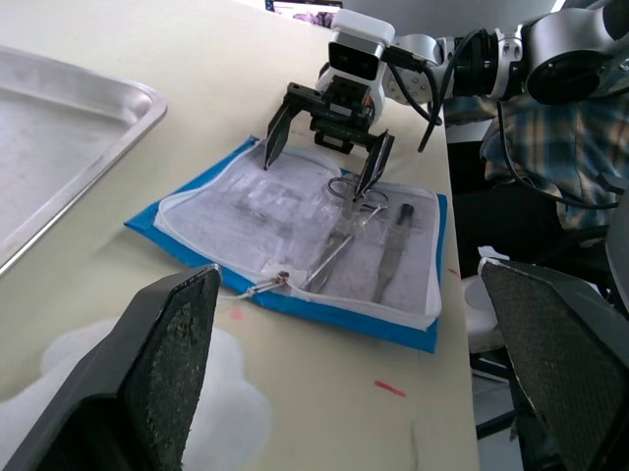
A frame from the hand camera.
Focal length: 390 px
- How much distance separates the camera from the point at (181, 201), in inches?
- Around 9.6 inches.
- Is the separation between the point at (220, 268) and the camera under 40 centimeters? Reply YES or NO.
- YES.
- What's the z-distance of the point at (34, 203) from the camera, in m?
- Around 0.233 meters.
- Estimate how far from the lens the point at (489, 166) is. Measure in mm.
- Around 771 millimeters.
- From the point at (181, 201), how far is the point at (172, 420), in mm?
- Around 192 millimeters.
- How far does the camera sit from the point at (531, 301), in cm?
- Around 8.0 centimeters.
